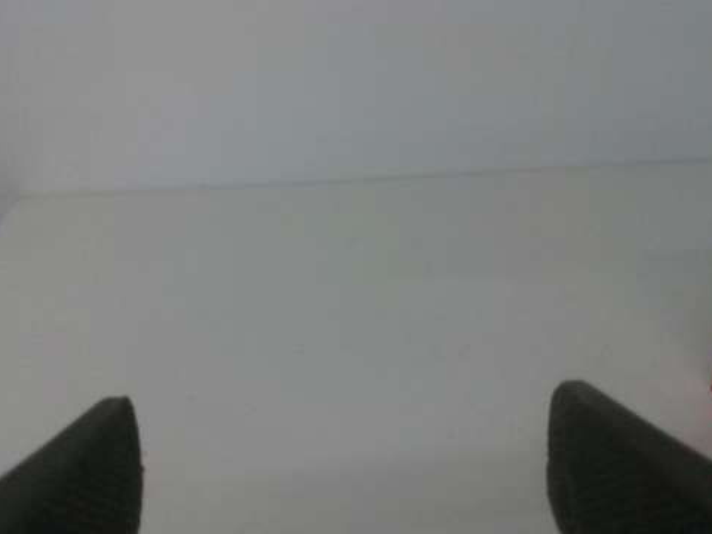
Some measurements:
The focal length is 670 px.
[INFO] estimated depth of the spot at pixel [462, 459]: 34.6 centimeters.
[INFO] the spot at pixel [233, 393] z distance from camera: 39.1 centimeters.
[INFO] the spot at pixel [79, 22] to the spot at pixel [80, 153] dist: 11.5 centimeters.
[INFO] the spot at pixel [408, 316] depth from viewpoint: 46.2 centimeters.
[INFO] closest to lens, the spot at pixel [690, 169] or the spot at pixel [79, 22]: The spot at pixel [79, 22].
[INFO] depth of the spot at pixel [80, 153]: 60.7 centimeters.
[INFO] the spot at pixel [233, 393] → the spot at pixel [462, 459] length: 13.6 centimeters.
